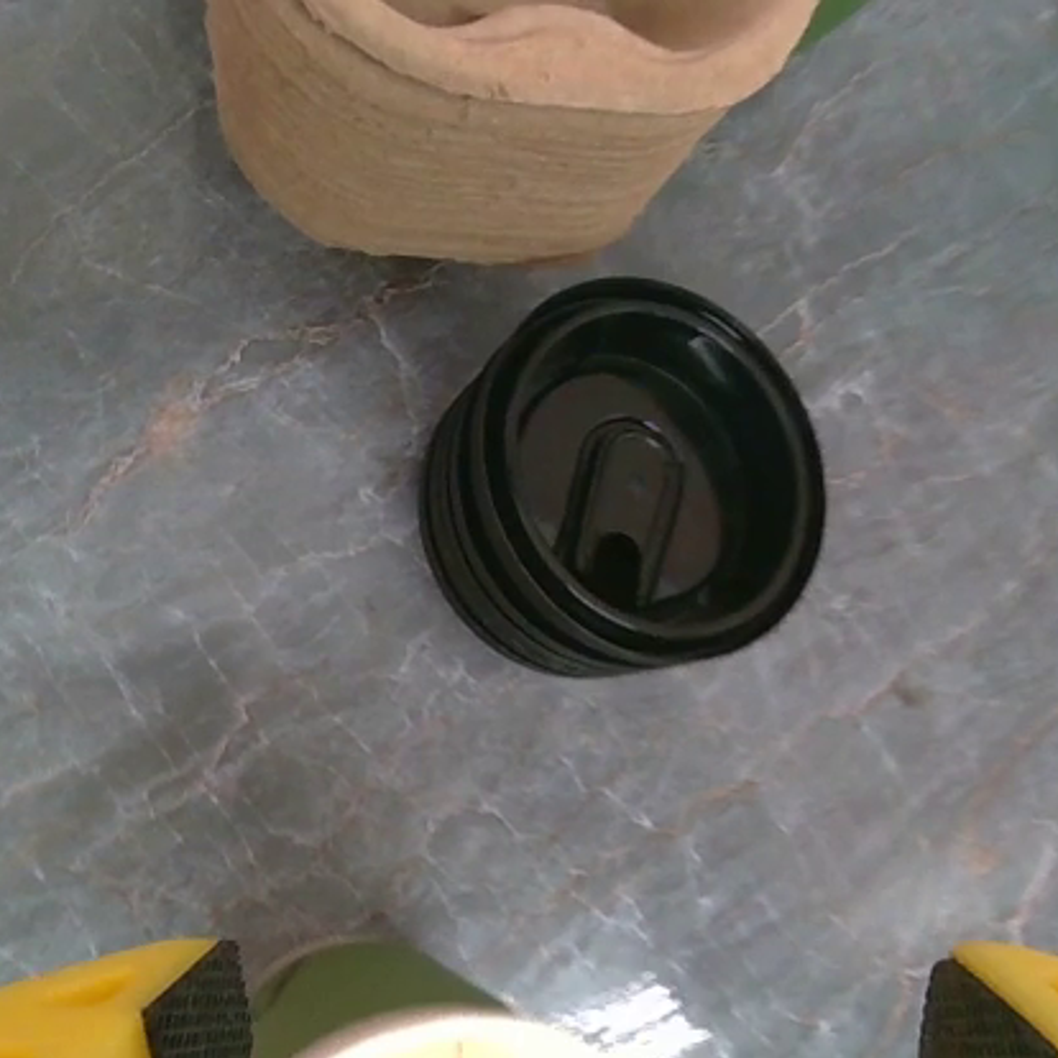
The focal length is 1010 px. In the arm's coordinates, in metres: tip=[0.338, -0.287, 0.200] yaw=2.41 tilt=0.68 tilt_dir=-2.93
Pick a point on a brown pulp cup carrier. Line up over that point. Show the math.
Brown pulp cup carrier: pixel (445, 129)
Going straight down, the gripper lands at: (294, 808)
Gap right in the image ≈ 0.010 m
Gap up in the image ≈ 0.127 m
Image right, in the arm's axes = (cos(yaw), sin(yaw)) = (cos(2.41), sin(2.41)) = (-0.744, 0.668)
Image up, in the arm's axes = (-sin(yaw), cos(yaw)) = (-0.668, -0.744)
Move = gap right × image right + gap up × image up = 0.010 × (-0.744, 0.668) + 0.127 × (-0.668, -0.744) = (-0.092, -0.088) m
New position = tip + move = (0.338, -0.287) + (-0.092, -0.088) = (0.246, -0.375) m
Distance to move = √((-0.092)² + (-0.088)²) = 0.127 m
Lined up before the move (within 0.02 m)? 0.127 ≥ 0.02, so no
